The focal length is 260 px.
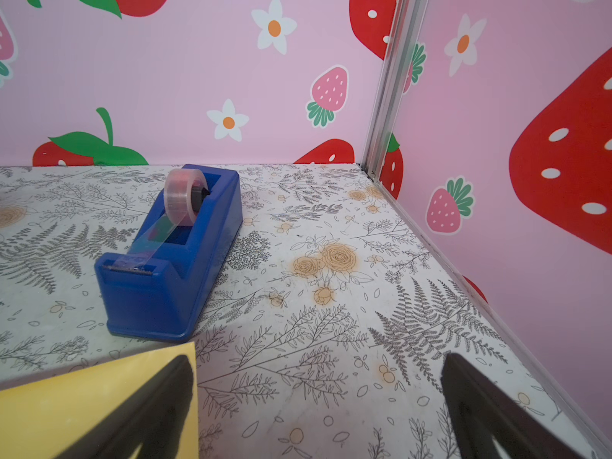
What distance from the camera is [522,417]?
0.063 metres

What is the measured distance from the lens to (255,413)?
0.583 feet

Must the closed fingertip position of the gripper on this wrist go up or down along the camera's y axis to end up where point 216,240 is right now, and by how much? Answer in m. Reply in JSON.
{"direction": "up", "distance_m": 0.040}

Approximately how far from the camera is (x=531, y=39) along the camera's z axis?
24.6cm

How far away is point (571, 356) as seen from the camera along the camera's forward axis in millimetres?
226

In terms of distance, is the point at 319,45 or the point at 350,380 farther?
the point at 319,45

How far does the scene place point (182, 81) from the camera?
0.388 meters

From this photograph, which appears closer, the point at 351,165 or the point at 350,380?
the point at 350,380

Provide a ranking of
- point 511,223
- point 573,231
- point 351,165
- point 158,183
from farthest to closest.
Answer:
point 351,165 > point 158,183 > point 511,223 > point 573,231

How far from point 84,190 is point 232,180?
0.223 metres

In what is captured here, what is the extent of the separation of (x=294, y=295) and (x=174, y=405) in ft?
0.548

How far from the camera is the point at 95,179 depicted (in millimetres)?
365

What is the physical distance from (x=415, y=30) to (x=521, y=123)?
0.230 m

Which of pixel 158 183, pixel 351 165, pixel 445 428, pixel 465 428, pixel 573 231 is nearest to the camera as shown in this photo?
pixel 465 428

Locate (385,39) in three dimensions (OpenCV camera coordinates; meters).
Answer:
(0.131, -0.290, 0.411)

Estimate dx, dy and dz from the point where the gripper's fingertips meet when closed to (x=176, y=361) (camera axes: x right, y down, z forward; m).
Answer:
(-0.050, -0.007, -0.004)

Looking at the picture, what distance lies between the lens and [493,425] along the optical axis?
0.223ft

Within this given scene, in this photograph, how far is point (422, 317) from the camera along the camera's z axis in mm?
249

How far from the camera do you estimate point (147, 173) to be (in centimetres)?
39.1

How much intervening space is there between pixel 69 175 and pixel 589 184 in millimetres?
593

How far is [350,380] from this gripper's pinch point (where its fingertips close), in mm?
123

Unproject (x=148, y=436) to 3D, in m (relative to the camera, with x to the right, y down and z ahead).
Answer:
(-0.046, 0.056, 0.078)

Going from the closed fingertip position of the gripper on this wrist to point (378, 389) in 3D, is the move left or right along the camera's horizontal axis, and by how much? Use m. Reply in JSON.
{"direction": "right", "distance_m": 0.051}

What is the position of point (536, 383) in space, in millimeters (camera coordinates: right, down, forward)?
(196, 122, 212)

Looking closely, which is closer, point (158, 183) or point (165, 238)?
point (165, 238)

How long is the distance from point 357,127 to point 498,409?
1.558 ft

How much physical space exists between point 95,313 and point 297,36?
1.333 ft
